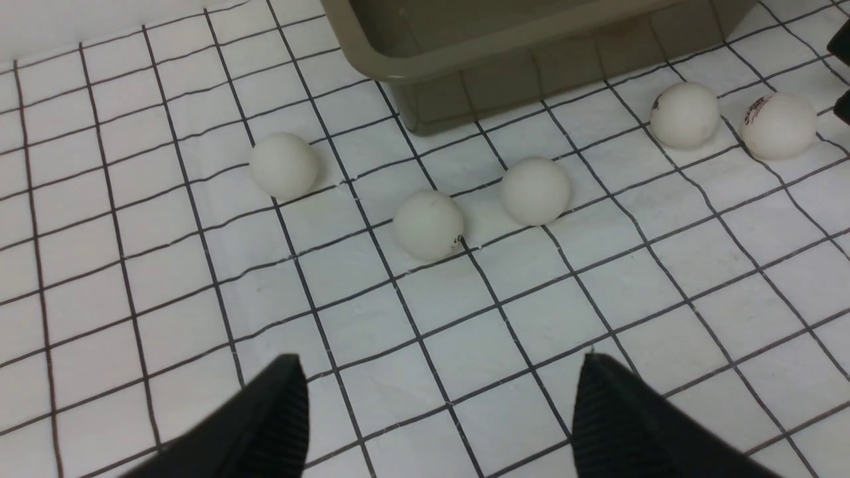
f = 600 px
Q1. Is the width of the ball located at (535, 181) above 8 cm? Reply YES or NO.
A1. NO.

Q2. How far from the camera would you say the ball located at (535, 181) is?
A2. Approx. 34.0 cm.

